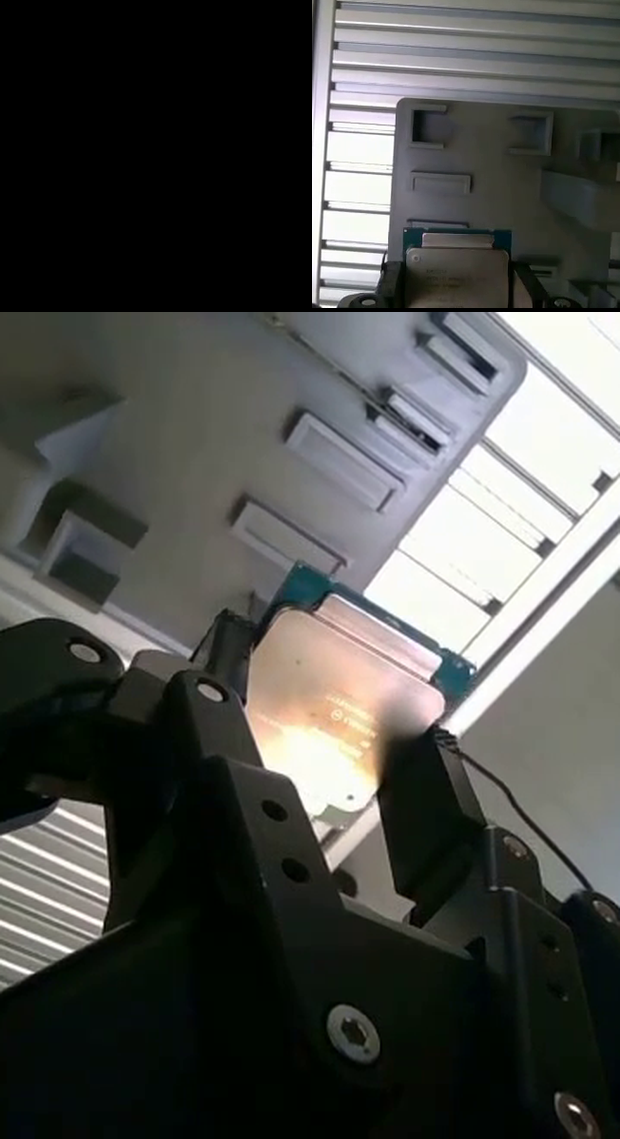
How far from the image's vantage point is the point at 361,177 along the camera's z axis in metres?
0.365

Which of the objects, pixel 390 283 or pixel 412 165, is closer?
pixel 390 283

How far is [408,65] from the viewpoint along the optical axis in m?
0.366

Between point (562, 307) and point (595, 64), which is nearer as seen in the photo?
point (562, 307)

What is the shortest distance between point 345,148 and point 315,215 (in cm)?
7.3

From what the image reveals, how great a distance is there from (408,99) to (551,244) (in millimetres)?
198

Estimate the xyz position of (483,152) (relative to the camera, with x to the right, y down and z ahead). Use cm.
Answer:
(1.6, -0.1, 36.7)

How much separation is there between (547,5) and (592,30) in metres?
0.051

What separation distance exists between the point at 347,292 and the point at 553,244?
8.30 inches

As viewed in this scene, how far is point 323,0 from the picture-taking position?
1.174 ft

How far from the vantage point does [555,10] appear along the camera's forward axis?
0.377 m

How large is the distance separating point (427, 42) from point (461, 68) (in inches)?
1.65

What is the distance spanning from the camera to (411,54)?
36.7cm

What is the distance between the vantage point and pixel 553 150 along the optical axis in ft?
1.221

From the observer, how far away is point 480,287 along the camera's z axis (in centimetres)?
15.5

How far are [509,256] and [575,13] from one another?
295 millimetres

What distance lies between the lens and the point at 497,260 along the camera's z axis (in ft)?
0.513

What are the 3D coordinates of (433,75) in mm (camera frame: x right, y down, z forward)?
(-32, -77, 369)

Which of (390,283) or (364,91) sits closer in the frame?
(390,283)

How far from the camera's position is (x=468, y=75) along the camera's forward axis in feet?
1.219

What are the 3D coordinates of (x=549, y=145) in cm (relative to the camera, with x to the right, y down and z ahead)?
(7.1, -0.7, 33.4)
